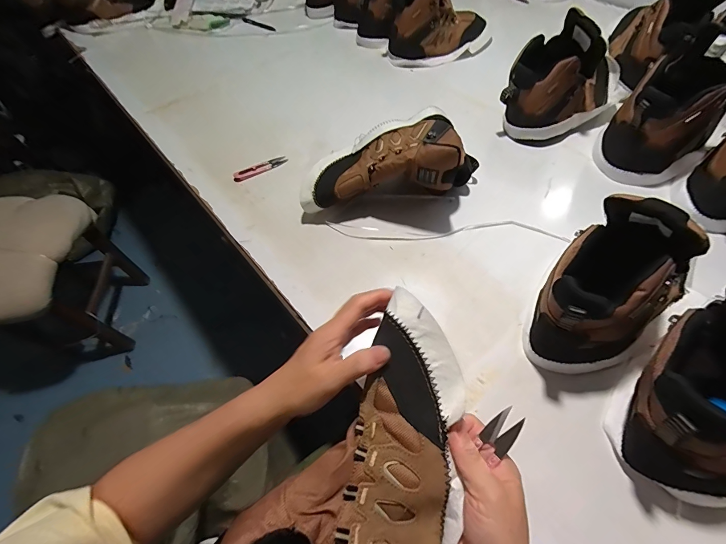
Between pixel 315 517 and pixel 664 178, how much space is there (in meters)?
0.701

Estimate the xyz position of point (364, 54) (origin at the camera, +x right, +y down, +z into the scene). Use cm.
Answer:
(0.3, -56.5, 88.4)

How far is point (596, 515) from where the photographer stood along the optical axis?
1.097 feet

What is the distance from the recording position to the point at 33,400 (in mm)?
1219

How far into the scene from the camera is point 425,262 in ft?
1.671

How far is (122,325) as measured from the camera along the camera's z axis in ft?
4.285

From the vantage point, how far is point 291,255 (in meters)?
0.544

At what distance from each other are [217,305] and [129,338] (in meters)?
0.326

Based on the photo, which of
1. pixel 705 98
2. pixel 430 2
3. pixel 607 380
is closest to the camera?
pixel 607 380

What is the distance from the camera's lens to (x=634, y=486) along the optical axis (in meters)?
0.342

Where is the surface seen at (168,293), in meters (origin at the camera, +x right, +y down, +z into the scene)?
(-0.813, 0.090, 1.419)

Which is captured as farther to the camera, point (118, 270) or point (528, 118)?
point (118, 270)

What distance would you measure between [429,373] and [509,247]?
317 mm

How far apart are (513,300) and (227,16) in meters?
1.171

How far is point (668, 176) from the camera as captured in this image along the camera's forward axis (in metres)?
0.564

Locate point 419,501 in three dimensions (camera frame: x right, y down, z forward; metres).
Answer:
(0.041, 0.169, 0.250)

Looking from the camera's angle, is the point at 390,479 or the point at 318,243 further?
the point at 318,243

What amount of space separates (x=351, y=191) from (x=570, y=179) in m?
0.422

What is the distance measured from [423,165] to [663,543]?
18.47 inches

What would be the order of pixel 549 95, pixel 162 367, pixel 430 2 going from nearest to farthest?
1. pixel 549 95
2. pixel 430 2
3. pixel 162 367

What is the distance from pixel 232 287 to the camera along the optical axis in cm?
138.2

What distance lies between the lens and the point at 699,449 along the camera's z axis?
0.278 meters

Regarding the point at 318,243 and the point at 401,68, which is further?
the point at 401,68
